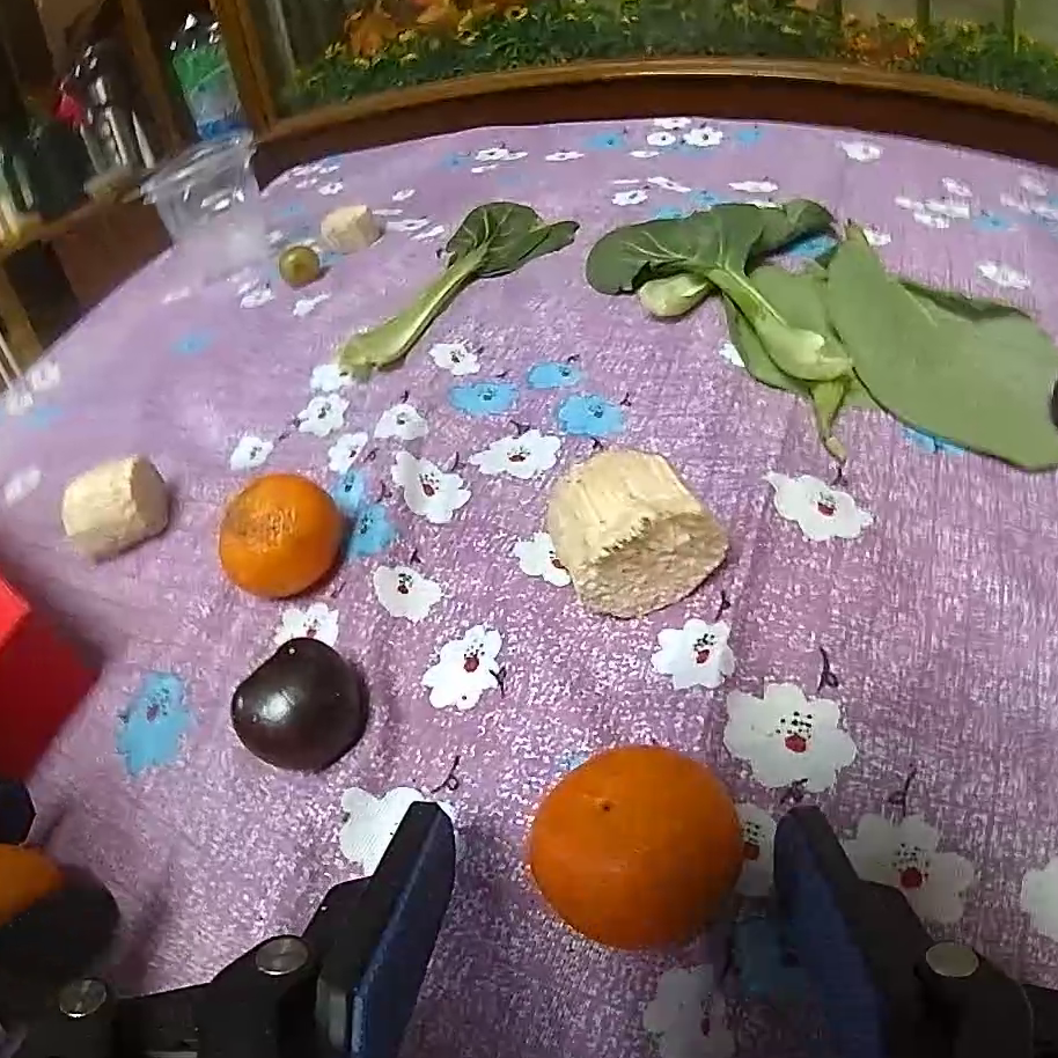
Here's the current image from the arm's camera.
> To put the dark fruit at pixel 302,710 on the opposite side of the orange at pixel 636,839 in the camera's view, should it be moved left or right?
Right
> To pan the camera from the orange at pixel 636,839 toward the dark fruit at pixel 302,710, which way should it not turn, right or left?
Right
